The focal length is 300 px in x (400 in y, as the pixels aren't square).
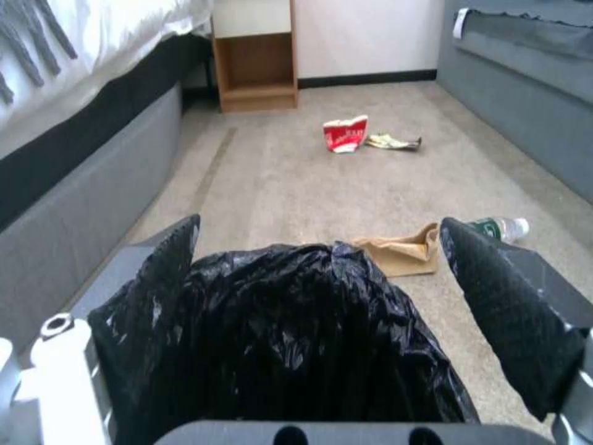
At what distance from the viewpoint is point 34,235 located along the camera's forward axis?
0.516 meters

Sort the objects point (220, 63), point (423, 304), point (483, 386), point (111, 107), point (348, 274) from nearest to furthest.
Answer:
point (348, 274), point (483, 386), point (423, 304), point (111, 107), point (220, 63)

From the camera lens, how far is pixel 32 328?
0.528m

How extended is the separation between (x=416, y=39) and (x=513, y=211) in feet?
3.813

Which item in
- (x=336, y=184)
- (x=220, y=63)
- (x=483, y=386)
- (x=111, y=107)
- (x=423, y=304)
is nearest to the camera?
(x=483, y=386)

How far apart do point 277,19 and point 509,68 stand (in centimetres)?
92.4

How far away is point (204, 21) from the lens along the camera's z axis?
1227 millimetres

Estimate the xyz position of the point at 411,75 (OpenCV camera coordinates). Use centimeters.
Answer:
(66.2, -64.8, 172.7)

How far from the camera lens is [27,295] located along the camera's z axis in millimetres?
512

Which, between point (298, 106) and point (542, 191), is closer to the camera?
point (542, 191)

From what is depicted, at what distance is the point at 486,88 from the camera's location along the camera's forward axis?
1.163 metres

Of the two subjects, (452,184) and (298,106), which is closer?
(452,184)

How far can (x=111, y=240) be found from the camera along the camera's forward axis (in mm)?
721

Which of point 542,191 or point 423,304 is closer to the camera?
point 423,304

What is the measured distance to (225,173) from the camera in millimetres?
1015

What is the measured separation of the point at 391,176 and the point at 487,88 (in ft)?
1.889

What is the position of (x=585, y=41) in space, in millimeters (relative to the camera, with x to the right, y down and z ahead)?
(703, -335, 722)

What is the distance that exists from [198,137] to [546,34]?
121.7 cm

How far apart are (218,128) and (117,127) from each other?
2.019ft

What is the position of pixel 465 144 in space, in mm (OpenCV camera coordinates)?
(607, -218, 1076)

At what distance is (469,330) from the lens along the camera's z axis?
0.518 m

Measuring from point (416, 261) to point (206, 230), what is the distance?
20.42 inches

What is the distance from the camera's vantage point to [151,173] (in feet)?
2.869
